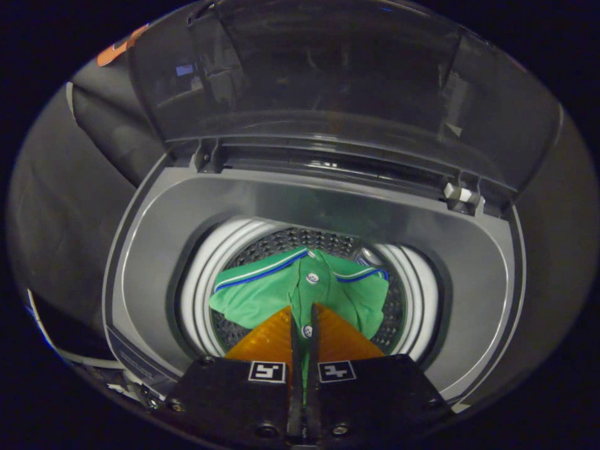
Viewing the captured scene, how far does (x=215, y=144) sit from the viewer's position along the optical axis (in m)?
0.163

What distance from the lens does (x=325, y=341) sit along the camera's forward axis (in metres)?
0.089

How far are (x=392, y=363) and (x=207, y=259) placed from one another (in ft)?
0.656

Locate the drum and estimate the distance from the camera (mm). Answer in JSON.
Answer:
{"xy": [301, 240], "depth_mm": 202}

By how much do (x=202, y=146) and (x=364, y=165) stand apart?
0.155 metres

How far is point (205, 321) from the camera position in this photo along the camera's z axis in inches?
6.28

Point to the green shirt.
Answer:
(301, 290)

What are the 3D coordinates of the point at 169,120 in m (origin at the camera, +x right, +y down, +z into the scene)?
(-0.133, -0.120, 0.141)

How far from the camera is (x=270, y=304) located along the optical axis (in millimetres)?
141

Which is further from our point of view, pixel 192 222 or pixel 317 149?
pixel 192 222

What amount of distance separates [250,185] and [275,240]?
0.229 ft

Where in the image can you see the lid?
[339,87]

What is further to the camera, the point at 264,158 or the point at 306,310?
the point at 264,158

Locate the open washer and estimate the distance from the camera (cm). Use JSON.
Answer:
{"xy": [151, 250], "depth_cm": 15.9}

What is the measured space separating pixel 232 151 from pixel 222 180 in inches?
1.31

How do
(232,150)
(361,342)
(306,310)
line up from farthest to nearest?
(232,150), (306,310), (361,342)

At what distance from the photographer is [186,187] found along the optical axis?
0.180 meters

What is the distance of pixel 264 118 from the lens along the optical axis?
140 mm

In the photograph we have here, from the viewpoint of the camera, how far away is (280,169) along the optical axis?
0.170 metres

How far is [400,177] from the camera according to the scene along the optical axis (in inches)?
6.02

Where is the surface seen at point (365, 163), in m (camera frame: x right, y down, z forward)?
(0.054, -0.059, 0.154)
